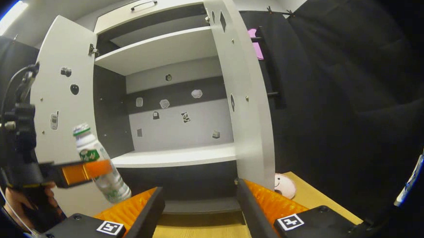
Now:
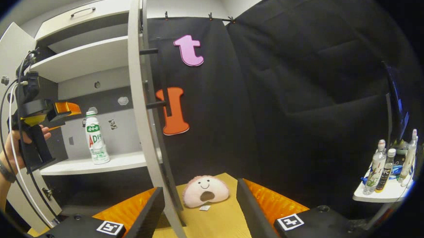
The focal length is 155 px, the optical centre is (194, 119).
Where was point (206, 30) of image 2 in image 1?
[269, 24]
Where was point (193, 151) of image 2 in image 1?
hidden
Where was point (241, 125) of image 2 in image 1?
[312, 123]
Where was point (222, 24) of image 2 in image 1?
[283, 17]
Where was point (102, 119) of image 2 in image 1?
[174, 111]
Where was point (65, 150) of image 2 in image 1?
[132, 142]
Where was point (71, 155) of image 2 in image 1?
[138, 147]
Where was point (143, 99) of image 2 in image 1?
[263, 88]
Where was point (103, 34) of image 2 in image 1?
[171, 27]
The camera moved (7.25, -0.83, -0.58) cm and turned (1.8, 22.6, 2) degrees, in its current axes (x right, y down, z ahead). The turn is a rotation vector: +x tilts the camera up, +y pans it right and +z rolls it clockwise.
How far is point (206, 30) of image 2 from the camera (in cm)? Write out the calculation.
Same point in image 1: (269, 24)
Lens distortion: too large to triangulate
Depth ≈ 101.4 cm
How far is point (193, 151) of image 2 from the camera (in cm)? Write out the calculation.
Same point in image 1: hidden, so can't triangulate
Depth ≈ 94.6 cm
